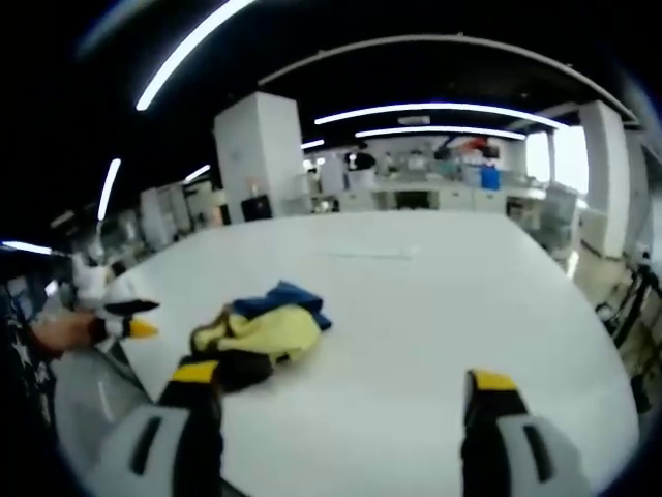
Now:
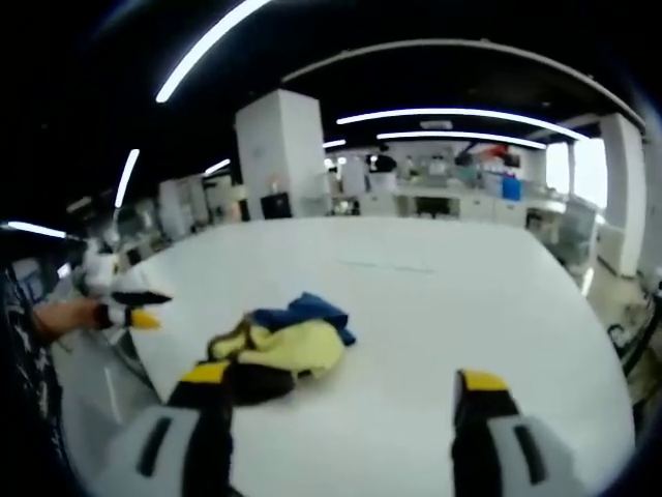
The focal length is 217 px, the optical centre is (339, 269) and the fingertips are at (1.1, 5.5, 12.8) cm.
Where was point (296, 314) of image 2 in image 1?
[272, 301]
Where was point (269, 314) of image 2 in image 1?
[247, 303]
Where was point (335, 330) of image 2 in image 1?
[310, 315]
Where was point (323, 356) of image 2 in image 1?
[298, 339]
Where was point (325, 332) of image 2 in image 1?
[300, 317]
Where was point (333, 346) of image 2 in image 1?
[308, 329]
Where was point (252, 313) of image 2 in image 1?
[232, 303]
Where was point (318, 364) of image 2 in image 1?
[294, 347]
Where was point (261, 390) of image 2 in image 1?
[239, 375]
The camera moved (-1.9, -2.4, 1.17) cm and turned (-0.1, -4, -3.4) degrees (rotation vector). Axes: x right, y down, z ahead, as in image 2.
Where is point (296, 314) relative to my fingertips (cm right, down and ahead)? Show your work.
In image 1: (272, 301)
Lens distortion: small
Corrected for the turn = (272, 301) rotated by (0.1, 4, 3.4) degrees = (287, 297)
Disparity in y = 297 - 314 = -17 px
Pixels from centre = 297 - 269 = 28 px
Depth = (focal length · move down - pixels from centre · move ahead) / disparity = (217 · (-2.4) - 28 · 1.17) / (-17) = (-520.8 - 32.76) / (-17) = -553.56 / (-17) = 32.6 cm
Right of the camera ≈ -6.7 cm
Down from the camera ≈ 6.9 cm
Offset = (right, down, depth) - fingertips = (-6.7, 6.9, 32.6) - (1.1, 5.5, 12.8) = (-7.8, 1.4, 19.8) cm
Between the fingers? no
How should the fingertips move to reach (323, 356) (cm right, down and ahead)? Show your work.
In image 1: (298, 339)
Lens distortion: too large to triangulate
Estimated depth ≈ 26.8 cm
Right of the camera ≈ -2.1 cm
Down from the camera ≈ 11.5 cm
Offset = (right, down, depth) - fingertips = (-2.1, 11.5, 26.8) - (1.1, 5.5, 12.8) = (-3.2, 6.0, 14.0) cm
Between the fingers? no
